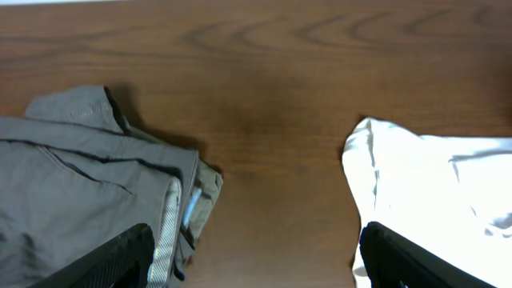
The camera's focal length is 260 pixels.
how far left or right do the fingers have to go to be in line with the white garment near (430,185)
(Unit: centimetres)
24.7 to the right
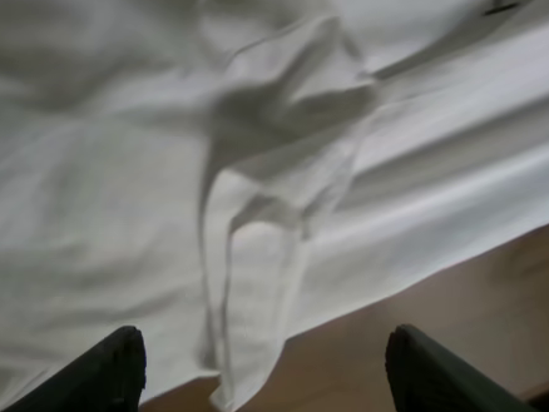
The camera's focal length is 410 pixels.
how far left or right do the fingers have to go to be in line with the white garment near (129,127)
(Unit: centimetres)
4.7 to the left
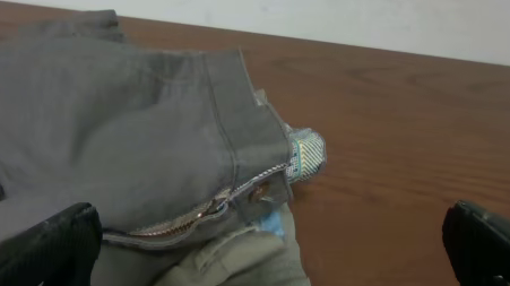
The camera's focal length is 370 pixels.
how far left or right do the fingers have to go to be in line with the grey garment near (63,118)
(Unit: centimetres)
15.4 to the left
